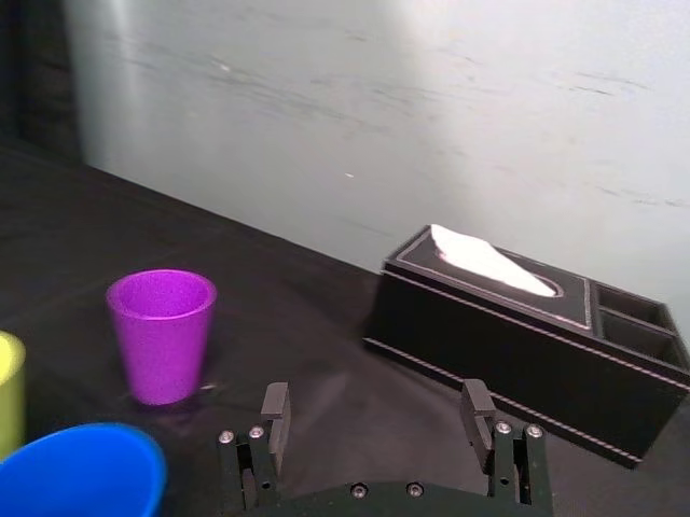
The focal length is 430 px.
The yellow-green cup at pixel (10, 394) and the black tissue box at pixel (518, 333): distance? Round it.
About 32 cm.
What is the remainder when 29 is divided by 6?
The remainder is 5.
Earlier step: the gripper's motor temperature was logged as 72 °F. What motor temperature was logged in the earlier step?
72 °F
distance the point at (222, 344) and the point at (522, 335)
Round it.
Close to 25 cm.
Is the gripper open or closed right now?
It is open.
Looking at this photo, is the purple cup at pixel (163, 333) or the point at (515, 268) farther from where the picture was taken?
That's the point at (515, 268).
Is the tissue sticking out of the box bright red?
No, the tissue is white.
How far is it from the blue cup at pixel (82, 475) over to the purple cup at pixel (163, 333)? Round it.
Just about 9 cm.
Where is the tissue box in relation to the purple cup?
The tissue box is to the right of the purple cup.
